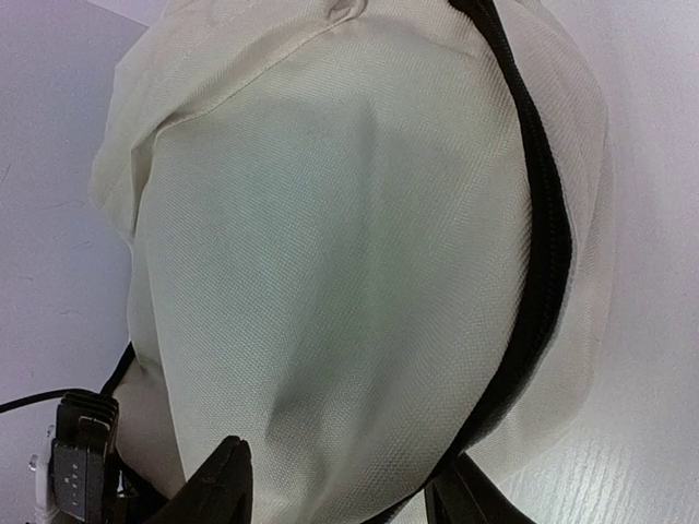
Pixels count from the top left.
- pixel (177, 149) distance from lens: 0.158 meters
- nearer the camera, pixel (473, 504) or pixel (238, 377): Pixel (473, 504)
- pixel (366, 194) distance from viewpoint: 0.124 meters
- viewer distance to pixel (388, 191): 0.121 meters
